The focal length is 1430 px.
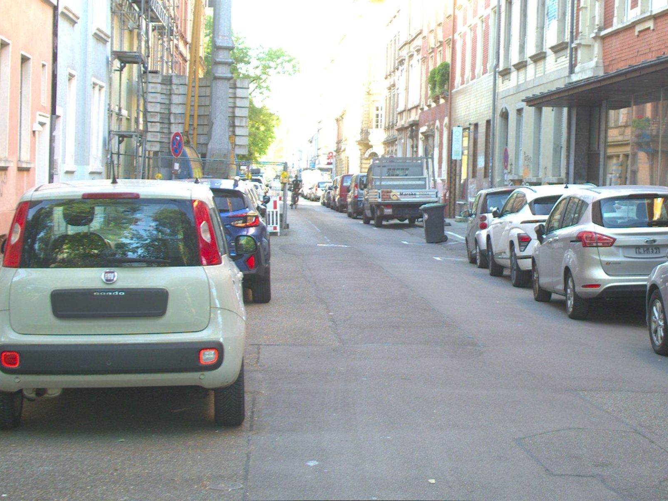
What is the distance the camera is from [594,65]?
34.4 meters

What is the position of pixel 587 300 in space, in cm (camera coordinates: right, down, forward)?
(302, 59, 1697)

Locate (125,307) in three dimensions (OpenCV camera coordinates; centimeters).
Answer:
(-122, 33, 842)

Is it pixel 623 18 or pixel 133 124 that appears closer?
pixel 623 18

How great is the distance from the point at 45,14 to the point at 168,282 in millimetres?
18774

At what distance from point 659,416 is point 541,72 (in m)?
33.0

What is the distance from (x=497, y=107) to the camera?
50.2 m

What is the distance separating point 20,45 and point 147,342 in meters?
15.9

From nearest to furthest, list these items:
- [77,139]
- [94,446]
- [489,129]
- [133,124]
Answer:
[94,446] → [77,139] → [133,124] → [489,129]

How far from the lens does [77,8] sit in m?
29.7

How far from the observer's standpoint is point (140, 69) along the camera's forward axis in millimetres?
43307

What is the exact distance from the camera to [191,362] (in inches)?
332

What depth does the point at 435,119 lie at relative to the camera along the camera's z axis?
233 feet

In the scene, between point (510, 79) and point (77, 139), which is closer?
point (77, 139)

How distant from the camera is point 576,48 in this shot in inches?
1453

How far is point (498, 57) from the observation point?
167 feet

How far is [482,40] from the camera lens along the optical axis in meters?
55.8

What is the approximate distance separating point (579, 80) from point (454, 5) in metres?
30.1

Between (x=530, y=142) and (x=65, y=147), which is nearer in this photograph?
(x=65, y=147)

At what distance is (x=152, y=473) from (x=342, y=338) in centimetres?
660

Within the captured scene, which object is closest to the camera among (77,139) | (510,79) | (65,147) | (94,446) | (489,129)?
(94,446)

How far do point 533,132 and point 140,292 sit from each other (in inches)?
1433

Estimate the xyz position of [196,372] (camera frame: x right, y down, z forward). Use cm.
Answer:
(-81, 71, 844)
